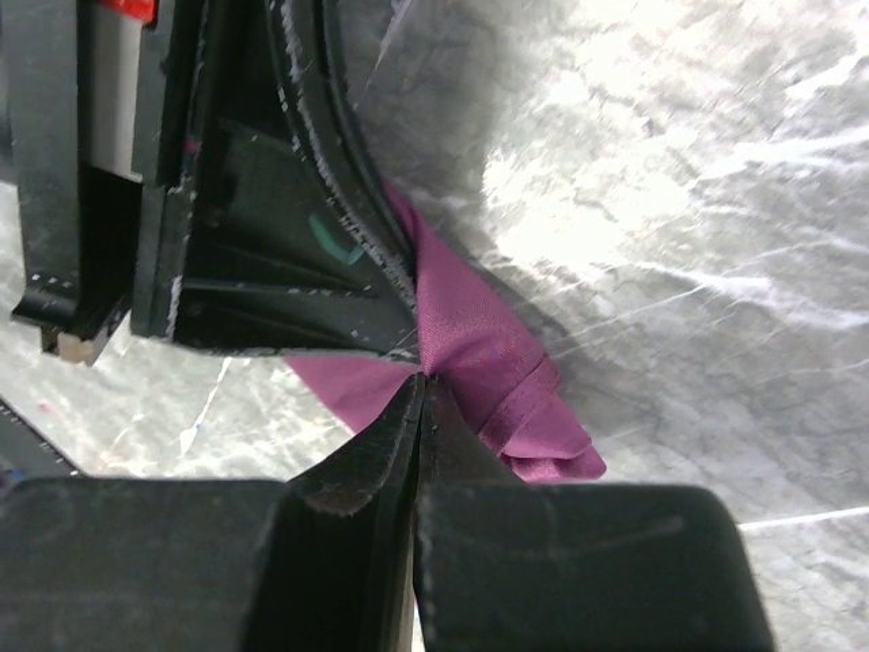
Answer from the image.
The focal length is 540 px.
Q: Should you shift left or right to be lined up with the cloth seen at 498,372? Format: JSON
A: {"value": "right"}
